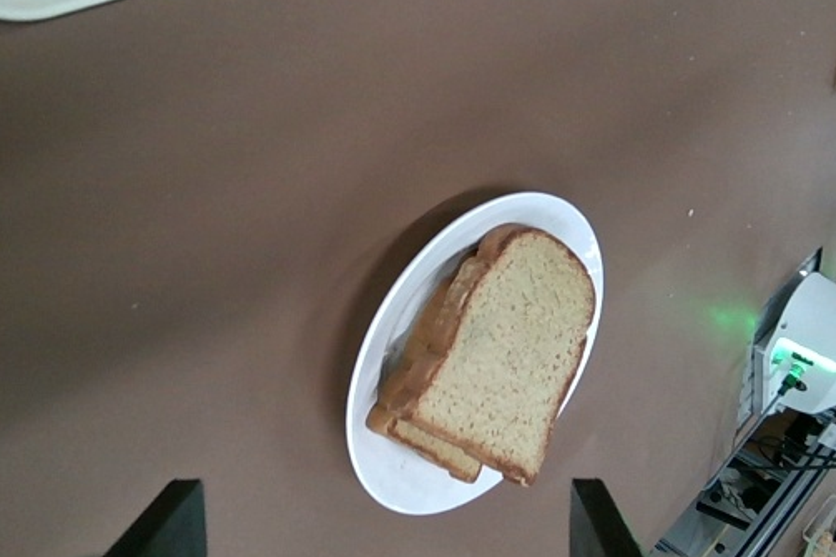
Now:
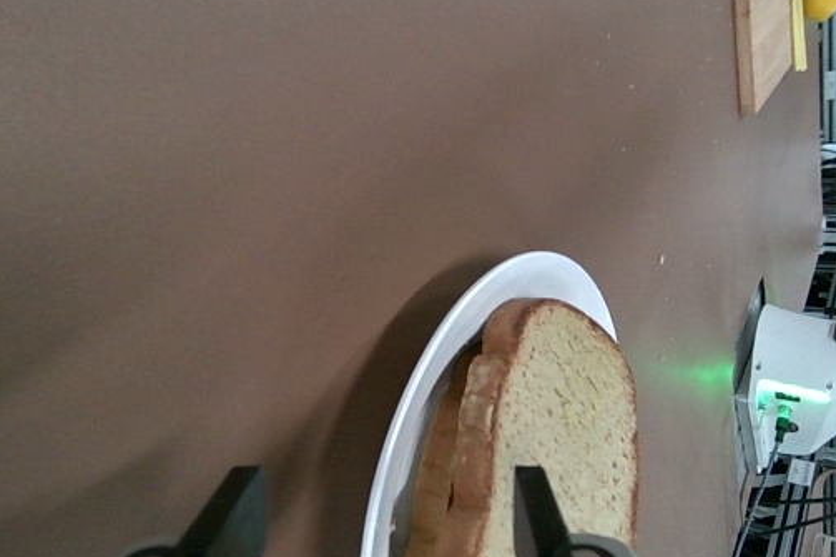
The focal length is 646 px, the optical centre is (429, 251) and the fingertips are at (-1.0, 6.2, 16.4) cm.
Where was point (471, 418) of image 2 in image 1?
[453, 297]
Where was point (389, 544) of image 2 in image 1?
[382, 363]
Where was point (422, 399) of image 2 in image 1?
[422, 277]
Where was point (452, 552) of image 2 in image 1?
[416, 376]
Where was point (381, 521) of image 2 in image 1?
[375, 347]
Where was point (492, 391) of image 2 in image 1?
[470, 283]
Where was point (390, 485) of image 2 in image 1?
[387, 326]
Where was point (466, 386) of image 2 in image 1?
[457, 276]
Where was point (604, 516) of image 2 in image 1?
[537, 387]
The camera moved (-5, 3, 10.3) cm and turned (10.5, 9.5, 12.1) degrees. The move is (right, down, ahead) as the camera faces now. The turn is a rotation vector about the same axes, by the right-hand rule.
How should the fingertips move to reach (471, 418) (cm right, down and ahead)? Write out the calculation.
Same point in image 1: (453, 297)
Lens distortion: small
With the camera's turn undone = (453, 297) rotated by (-10.5, -9.5, -12.1) degrees = (367, 424)
Parallax in x = 367 − 471 = -104 px
Pixels from centre = 367 − 429 = -62 px
Depth = (focal length × move right − pixels from centre × move ahead) / parallax = (646 × (-5) − (-62) × 10.3) / (-104) = (-3230 − (-638.6)) / (-104) = -2591.4 / (-104) = 24.9 cm
Right of the camera = (x − centre x) × depth / focal length = (471 − 429) × 24.9 / 646 = 1.6 cm
Down from the camera = (y − centre y) × depth / focal length = (418 − 251) × 24.9 / 646 = 6.4 cm
Offset = (right, down, depth) − fingertips = (1.6, 6.4, 24.9) − (-1.0, 6.2, 16.4) = (2.6, 0.2, 8.5) cm
Would closing now pinch that exact spot? no
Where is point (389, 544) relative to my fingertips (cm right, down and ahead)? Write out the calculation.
Same point in image 1: (382, 363)
Lens distortion: small
With the camera's turn undone = (382, 363) rotated by (-10.5, -9.5, -12.1) degrees = (307, 514)
Parallax in x = 307 − 389 = -82 px
Pixels from centre = 307 − 429 = -122 px
Depth = (focal length × move right − pixels from centre × move ahead) / parallax = (646 × (-5) − (-122) × 10.3) / (-82) = (-3230 − (-1256.6)) / (-82) = -1973.4 / (-82) = 24.1 cm
Right of the camera = (x − centre x) × depth / focal length = (389 − 429) × 24.1 / 646 = -1.5 cm
Down from the camera = (y − centre y) × depth / focal length = (544 − 251) × 24.1 / 646 = 10.9 cm
Offset = (right, down, depth) − fingertips = (-1.5, 10.9, 24.1) − (-1.0, 6.2, 16.4) = (-0.5, 4.7, 7.7) cm
Would closing now pinch that exact spot? no
